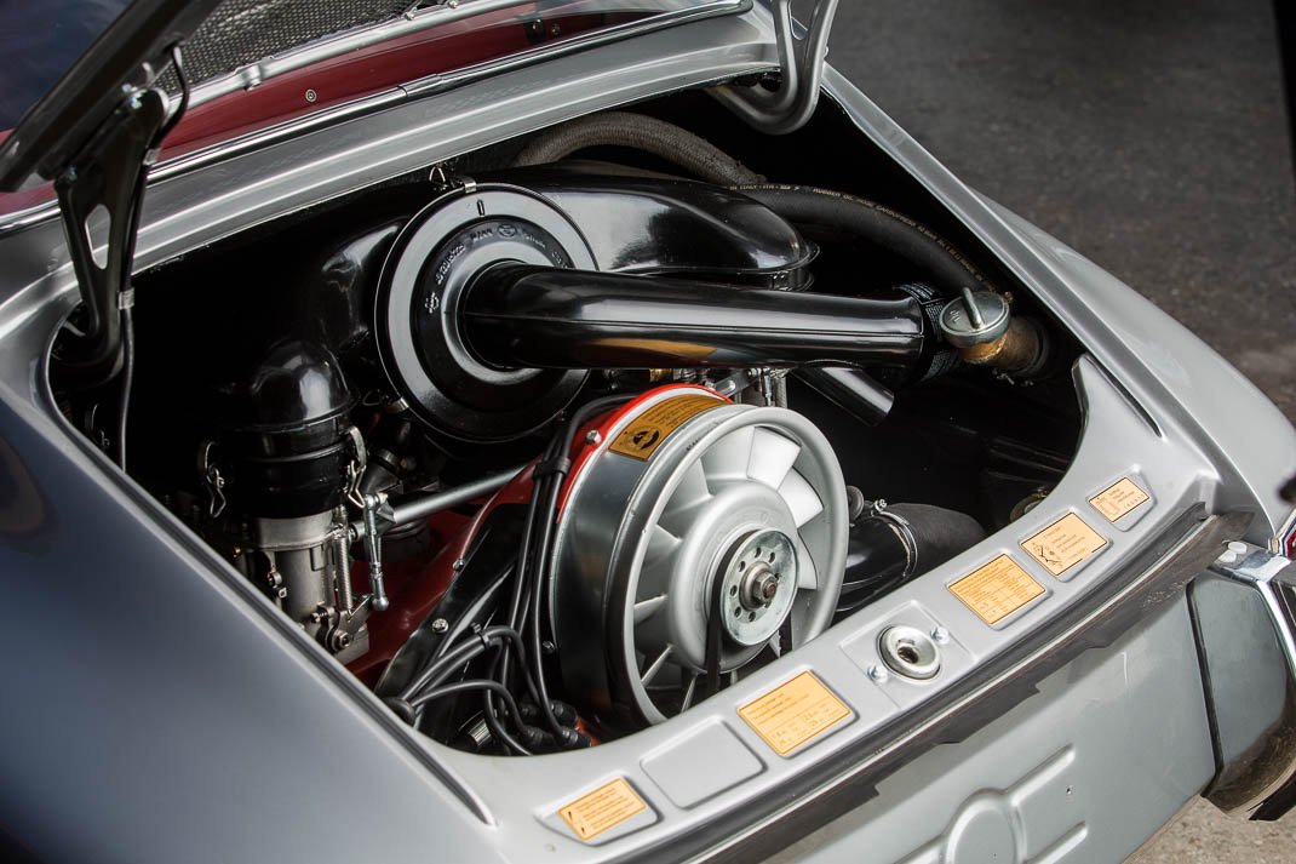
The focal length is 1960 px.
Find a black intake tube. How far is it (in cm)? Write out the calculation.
Position in the image: (677, 324)
Opposite edges: (459, 315), (922, 335)
Apparent size = sqrt((922 - 459)^2 + (335 - 315)^2) = 463 px
True size ≈ 39.6 cm
Distance = focal length * true size / apparent size = 1960 * 39.6 / 463 = 167.6 cm
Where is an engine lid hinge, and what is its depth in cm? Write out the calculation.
Position in the image: (109, 218)
Opposite edges: (80, 384), (132, 89)
Apparent size = sqrt((132 - 80)^2 + (384 - 89)^2) = 300 px
True size ≈ 22.0 cm
Distance = focal length * true size / apparent size = 1960 * 22.0 / 300 = 143.7 cm
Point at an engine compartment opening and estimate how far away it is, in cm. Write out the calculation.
Position in the image: (588, 412)
Opposite edges: (97, 444), (1070, 382)
Apparent size = sqrt((1070 - 97)^2 + (444 - 382)^2) = 975 px
True size ≈ 84.0 cm
Distance = focal length * true size / apparent size = 1960 * 84.0 / 975 = 168.9 cm
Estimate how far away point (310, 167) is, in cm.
166.3
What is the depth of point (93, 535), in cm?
144.5
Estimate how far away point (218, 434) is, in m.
1.56
